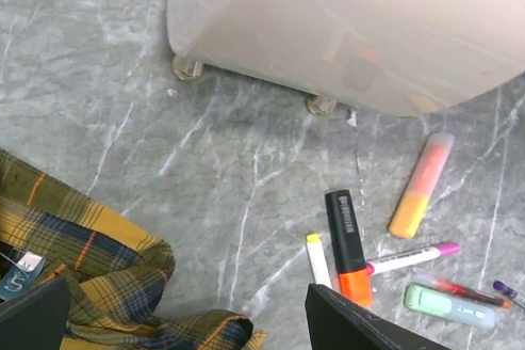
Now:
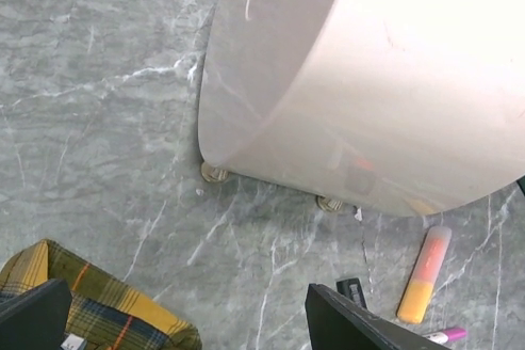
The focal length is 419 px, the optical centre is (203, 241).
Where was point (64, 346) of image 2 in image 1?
[20, 265]
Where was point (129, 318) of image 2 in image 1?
[92, 234]
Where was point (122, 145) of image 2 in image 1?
[79, 36]
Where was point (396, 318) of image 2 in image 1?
[387, 233]
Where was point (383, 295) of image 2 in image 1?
[375, 208]
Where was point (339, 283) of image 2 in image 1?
[327, 195]
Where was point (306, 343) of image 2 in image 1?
[290, 259]
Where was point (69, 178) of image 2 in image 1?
[17, 76]
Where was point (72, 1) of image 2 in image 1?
out of view
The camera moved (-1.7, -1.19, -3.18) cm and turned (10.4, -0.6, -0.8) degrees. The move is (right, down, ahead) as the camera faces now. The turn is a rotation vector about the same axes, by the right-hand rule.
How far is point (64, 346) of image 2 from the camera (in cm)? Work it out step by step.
Match in image 1: (20, 265)
Lens distortion: small
With the camera's turn undone = (20, 265) rotated by (-10.4, 0.6, 0.8) degrees = (20, 340)
Disparity in x = 20 - 64 = -44 px
Pixels from centre = 20 - 203 = -183 px
Depth = (focal length * move right - pixels from centre * move ahead) / disparity = (419 * (-1.7) - (-183) * (-3.18)) / (-44) = (-712.3 - 581.94) / (-44) = -1294.24 / (-44) = 29.4 cm
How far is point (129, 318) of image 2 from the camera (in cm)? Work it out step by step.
Match in image 1: (92, 234)
Lens distortion: small
With the camera's turn undone = (92, 234) rotated by (-10.4, 0.6, 0.8) degrees = (95, 309)
Disparity in x = 95 - 129 = -34 px
Pixels from centre = 95 - 203 = -108 px
Depth = (focal length * move right - pixels from centre * move ahead) / disparity = (419 * (-1.7) - (-108) * (-3.18)) / (-34) = (-712.3 - 343.44) / (-34) = -1055.74 / (-34) = 31.1 cm
